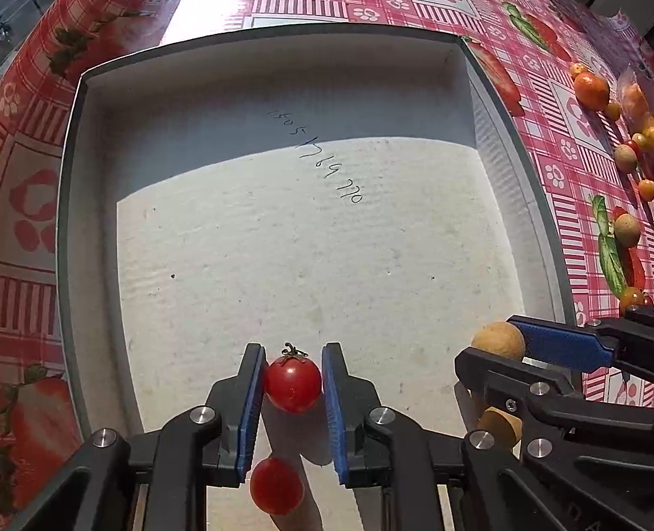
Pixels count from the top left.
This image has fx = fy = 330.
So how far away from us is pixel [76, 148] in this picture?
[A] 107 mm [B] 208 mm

A

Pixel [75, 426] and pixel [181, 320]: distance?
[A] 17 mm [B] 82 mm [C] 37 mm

B

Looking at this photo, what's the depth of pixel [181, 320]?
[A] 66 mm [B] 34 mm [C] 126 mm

C

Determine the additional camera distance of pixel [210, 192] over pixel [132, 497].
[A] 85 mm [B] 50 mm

A

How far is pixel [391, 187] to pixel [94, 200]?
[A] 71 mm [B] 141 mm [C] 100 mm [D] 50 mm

B

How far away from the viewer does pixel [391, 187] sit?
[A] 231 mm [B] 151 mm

B

